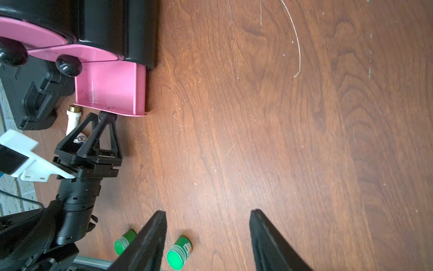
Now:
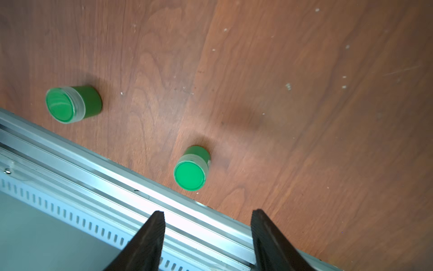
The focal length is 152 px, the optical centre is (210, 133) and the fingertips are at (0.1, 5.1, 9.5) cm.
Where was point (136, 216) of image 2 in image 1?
out of view
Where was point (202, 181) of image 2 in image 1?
[181, 265]
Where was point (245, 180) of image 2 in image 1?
[214, 246]
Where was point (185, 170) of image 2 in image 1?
[170, 257]
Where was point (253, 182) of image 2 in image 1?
[218, 245]
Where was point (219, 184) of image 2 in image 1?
[204, 256]
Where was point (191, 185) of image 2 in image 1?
[177, 266]
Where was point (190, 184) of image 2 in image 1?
[176, 265]
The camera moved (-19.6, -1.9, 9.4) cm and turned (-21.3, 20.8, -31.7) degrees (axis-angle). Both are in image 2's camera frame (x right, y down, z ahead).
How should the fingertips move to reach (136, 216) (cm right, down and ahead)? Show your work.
Match in image 1: out of view, so can't triangulate
Estimated depth ~ 21.8 cm
Right of the camera ~ -10.7 cm
Down from the camera ~ 11.1 cm
Offset = (right, down, depth) - fingertips = (-10.7, 11.1, 21.8) - (0.1, 5.1, 9.5) = (-10.8, 6.0, 12.3) cm
Between the fingers? no
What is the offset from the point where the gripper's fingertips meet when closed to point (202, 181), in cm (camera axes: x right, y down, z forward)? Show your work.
Match in image 1: (181, 265)
Lens distortion: small
Without the rotation = (181, 265) rotated by (21.3, -20.8, 31.7) degrees = (77, 159)
Shift in x = 77 - 202 = -125 px
Pixels from centre = 77 - 210 = -133 px
Depth = (focal length * move right - pixels from centre * move ahead) / shift = (152 * (-19.6) - (-133) * 9.4) / (-125) = (-2979.2 - (-1250.2)) / (-125) = -1729 / (-125) = 13.8 cm
Right of the camera ~ -0.8 cm
Down from the camera ~ 4.1 cm
Offset = (right, down, depth) - fingertips = (-0.8, 4.1, 13.8) - (0.1, 5.1, 9.5) = (-0.9, -1.0, 4.3) cm
Between the fingers? no
